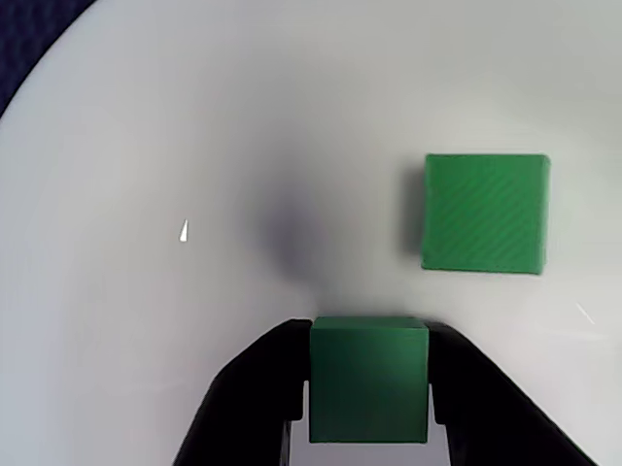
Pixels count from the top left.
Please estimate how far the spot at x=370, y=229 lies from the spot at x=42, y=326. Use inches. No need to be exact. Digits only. 4
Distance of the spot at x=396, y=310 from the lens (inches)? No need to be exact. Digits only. 4
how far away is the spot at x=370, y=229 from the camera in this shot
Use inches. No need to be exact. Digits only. 4
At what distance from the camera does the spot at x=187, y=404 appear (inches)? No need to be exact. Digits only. 5
